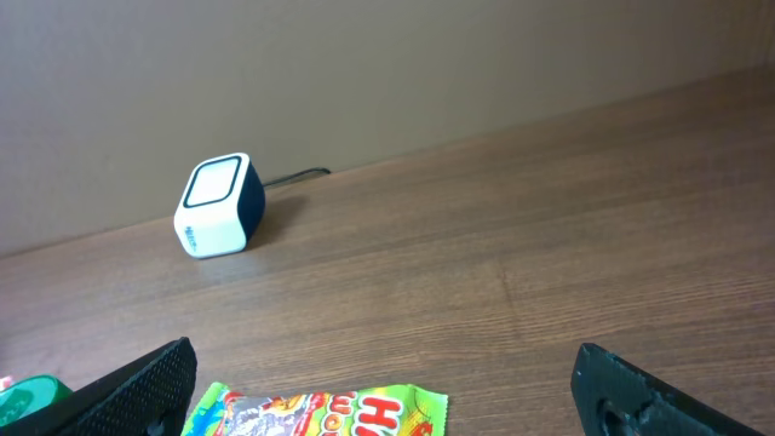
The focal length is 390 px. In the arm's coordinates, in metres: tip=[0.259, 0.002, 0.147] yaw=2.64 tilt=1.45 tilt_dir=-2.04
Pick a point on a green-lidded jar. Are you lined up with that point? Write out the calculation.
Green-lidded jar: at (39, 391)
Spot straight below the gripper: below the picture
Offset right in the picture ≈ -0.242 m
Offset up in the picture ≈ 0.083 m
Picture right, in the arm's axes = (cos(yaw), sin(yaw)) = (cos(2.64), sin(2.64)) = (-0.877, 0.481)
Picture up, in the arm's axes = (-sin(yaw), cos(yaw)) = (-0.481, -0.877)
Move = offset right * picture right + offset up * picture up = -0.242 * (-0.877, 0.481) + 0.083 * (-0.481, -0.877) = (0.172, -0.189) m
Target = tip + move = (0.259, 0.002) + (0.172, -0.189) = (0.431, -0.187) m
Distance to move = sqrt(0.172^2 + (-0.189)^2) = 0.256 m
Lined up (within 0.02 m)? 0.256 >= 0.02, so no
